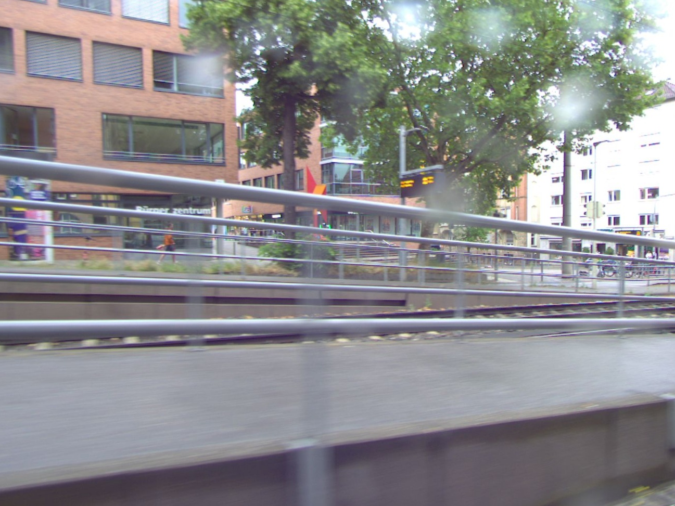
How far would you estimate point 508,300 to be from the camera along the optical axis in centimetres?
1450

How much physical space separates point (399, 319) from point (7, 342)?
7145 mm

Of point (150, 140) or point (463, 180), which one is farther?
point (150, 140)

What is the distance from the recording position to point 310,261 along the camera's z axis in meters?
1.83

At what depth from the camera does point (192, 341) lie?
26.1 feet

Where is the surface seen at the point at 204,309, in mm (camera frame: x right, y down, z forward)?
(-2718, 1123, 10600)

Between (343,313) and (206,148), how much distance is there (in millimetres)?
19413

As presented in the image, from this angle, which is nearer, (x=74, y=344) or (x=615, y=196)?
(x=74, y=344)

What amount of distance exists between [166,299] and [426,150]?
50.4ft

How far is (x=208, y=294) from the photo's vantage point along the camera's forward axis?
10783 mm

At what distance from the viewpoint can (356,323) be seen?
29.9 feet

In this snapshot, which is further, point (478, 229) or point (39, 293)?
point (478, 229)

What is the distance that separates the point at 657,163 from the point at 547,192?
48.0ft

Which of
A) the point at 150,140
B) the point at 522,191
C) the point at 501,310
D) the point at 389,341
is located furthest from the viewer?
the point at 522,191

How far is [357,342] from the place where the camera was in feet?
27.3

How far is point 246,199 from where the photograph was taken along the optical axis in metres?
58.9

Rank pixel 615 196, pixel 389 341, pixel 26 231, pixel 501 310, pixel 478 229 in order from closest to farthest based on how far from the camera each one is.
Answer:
pixel 389 341, pixel 501 310, pixel 26 231, pixel 478 229, pixel 615 196

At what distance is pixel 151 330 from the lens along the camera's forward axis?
9017 millimetres

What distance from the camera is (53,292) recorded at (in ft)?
31.2

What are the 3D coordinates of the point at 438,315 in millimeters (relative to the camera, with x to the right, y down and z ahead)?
(2306, 1371, 11598)

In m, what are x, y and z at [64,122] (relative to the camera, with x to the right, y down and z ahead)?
(-12.83, -5.87, 24.49)

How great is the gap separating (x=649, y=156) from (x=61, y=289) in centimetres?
6088

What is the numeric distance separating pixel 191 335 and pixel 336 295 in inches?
158
